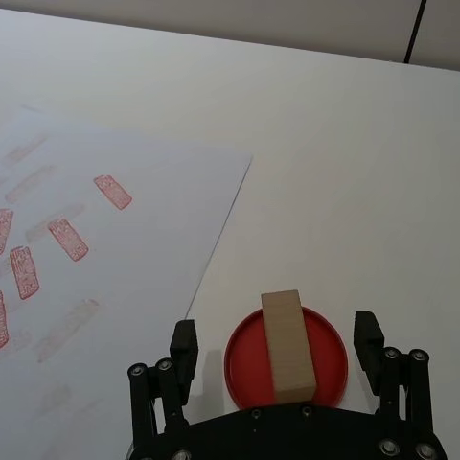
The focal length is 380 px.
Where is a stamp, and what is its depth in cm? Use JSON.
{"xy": [284, 344], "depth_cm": 16.4}
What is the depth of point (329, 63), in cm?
32.8
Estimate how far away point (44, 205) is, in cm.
26.5
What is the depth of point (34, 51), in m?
0.359
